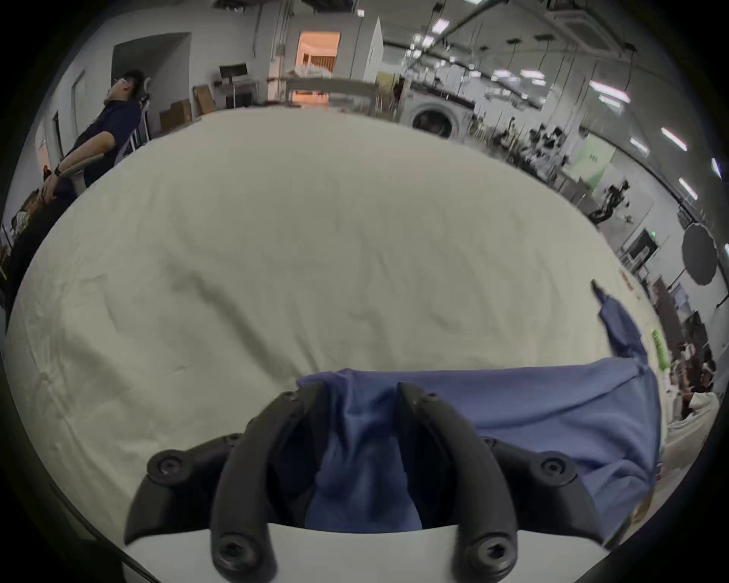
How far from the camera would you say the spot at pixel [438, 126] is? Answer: 1.46 m
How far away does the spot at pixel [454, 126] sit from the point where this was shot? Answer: 1.39 m
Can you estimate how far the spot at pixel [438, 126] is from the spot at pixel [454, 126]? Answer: 0.14 m
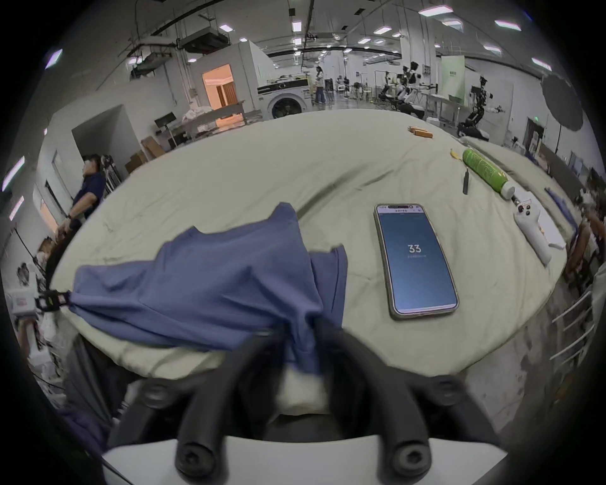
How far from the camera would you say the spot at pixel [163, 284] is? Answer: 0.13 m
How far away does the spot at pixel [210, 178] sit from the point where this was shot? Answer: 0.40 m
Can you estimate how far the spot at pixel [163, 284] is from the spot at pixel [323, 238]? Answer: 0.18 m
